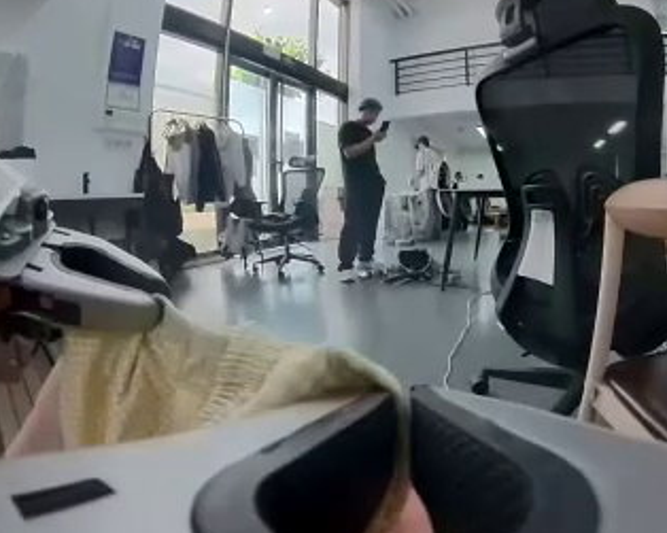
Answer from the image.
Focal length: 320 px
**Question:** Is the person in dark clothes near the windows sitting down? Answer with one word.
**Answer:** No

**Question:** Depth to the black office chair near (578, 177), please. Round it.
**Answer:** Around 0.5 m

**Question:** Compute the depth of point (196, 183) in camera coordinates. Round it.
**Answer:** Around 2.9 m

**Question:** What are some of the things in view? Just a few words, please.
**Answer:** Yellow knit fabric, gripper, chairs, clothes rack, people, windows

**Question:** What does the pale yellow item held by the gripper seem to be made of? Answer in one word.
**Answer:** Fabric

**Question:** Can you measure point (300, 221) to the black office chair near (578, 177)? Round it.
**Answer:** Around 2.7 m

